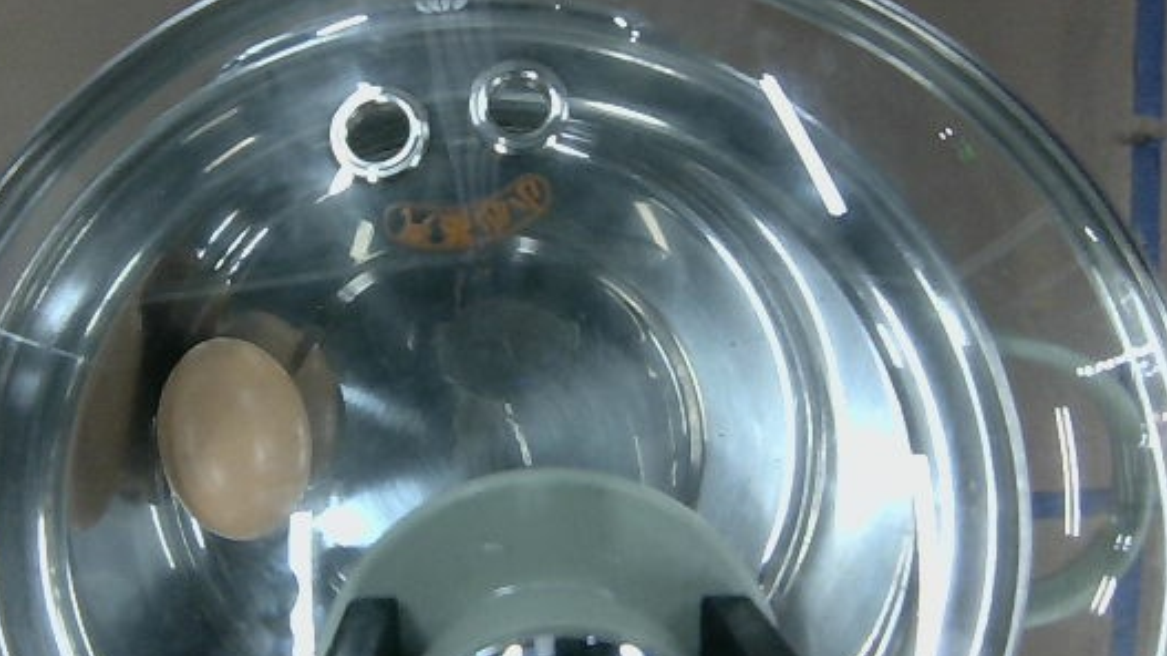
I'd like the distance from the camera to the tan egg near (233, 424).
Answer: About 0.261 metres
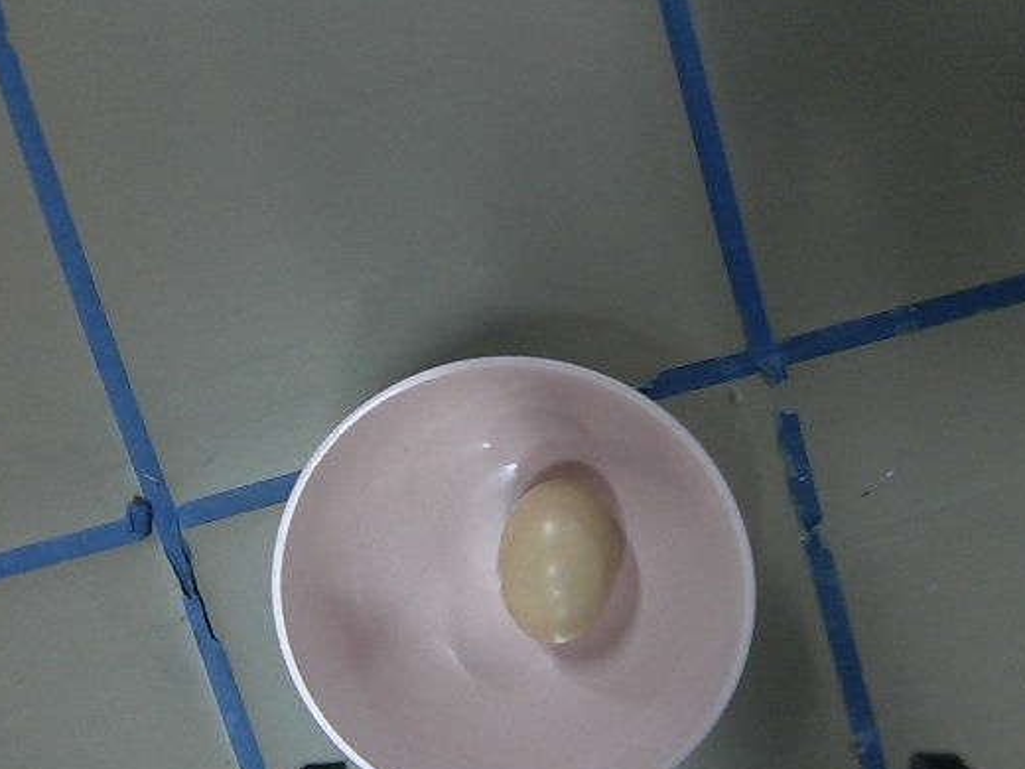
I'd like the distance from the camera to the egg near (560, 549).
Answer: About 0.311 metres
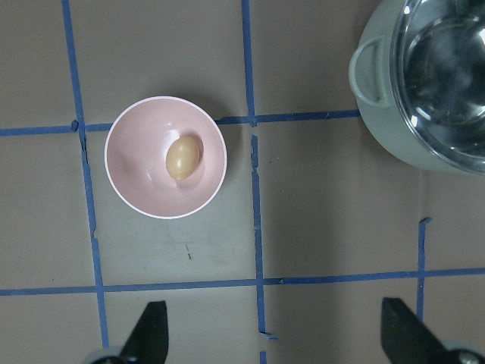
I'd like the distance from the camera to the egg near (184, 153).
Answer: About 0.456 metres
